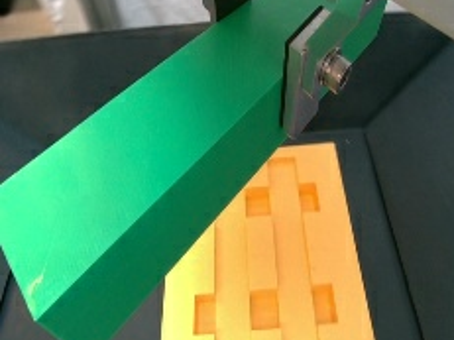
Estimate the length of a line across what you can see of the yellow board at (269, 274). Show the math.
True span ≈ 22.5 cm
Endpoints: (166, 284), (358, 266)
Span in pixels = √((358 - 166)² + (284 - 266)²) = 193 px
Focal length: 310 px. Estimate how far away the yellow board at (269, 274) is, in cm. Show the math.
Distance = focal length × true span / span in pixels = 310 × 22.5 / 193 = 36.1 cm
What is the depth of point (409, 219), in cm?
41.4
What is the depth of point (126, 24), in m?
0.52
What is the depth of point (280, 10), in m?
0.16
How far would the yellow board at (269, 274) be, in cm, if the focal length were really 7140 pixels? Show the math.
Distance = focal length × true span / span in pixels = 7140 × 22.5 / 193 = 832.4 cm
